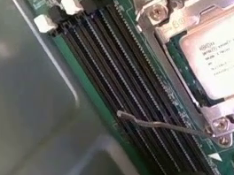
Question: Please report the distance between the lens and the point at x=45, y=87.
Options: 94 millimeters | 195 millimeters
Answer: 195 millimeters

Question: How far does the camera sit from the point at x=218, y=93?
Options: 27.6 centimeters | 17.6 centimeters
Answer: 17.6 centimeters

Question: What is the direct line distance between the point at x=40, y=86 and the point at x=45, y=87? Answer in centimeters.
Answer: 0.3 centimeters

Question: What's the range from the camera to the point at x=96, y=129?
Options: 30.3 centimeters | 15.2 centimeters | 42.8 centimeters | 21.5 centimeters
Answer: 21.5 centimeters

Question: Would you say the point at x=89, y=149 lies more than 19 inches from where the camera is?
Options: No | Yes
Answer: No

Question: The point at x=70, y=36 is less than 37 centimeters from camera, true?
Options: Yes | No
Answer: Yes

